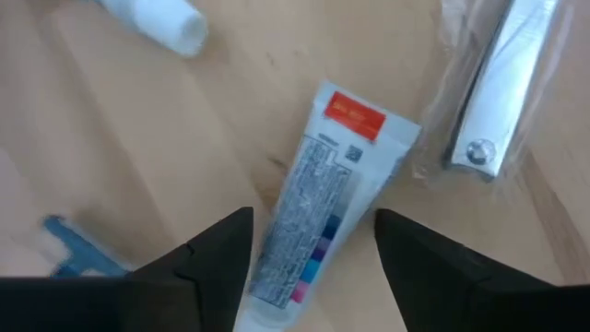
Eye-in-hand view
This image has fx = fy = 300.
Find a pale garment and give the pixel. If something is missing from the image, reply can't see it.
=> can't see it
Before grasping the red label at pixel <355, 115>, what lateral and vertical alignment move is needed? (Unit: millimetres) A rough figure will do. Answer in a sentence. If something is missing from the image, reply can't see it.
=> The in-plane displacement between the gripper axis and the red label at pixel <355, 115> amounts to 10 mm to the right and 37 mm up.
